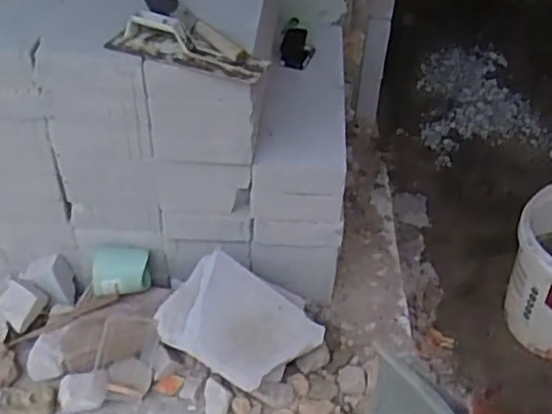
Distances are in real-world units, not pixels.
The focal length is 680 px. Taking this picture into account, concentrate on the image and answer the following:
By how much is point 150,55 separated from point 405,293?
38.05 inches

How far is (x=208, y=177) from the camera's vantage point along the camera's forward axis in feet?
4.783

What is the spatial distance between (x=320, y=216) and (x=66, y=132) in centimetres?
56.2

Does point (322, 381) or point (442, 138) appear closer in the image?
point (322, 381)

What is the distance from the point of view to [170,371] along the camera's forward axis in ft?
5.079

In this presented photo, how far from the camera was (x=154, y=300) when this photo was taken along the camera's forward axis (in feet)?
5.258

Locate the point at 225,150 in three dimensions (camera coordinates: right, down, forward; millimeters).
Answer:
(-102, -118, 1417)

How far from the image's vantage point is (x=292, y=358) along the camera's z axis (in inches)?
58.84

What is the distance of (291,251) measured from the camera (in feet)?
5.258

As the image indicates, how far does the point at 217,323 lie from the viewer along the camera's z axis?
144.4 centimetres

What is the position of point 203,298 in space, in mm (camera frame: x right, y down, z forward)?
(-148, 189, 1427)

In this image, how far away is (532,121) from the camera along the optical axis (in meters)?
2.443

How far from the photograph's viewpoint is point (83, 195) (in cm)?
152.0

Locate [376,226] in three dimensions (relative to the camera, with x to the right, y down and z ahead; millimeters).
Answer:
(301, 60, 2014)

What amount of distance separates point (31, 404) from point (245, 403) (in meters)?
0.440

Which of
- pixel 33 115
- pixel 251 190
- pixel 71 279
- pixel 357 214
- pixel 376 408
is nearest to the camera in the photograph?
pixel 376 408

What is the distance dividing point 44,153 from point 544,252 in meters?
1.107

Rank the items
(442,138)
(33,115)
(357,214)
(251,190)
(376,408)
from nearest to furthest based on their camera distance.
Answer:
1. (376,408)
2. (33,115)
3. (251,190)
4. (357,214)
5. (442,138)

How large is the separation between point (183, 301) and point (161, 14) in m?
0.591

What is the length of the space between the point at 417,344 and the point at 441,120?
3.266 ft

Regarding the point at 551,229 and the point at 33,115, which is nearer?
the point at 33,115

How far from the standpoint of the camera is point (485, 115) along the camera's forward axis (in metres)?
2.425
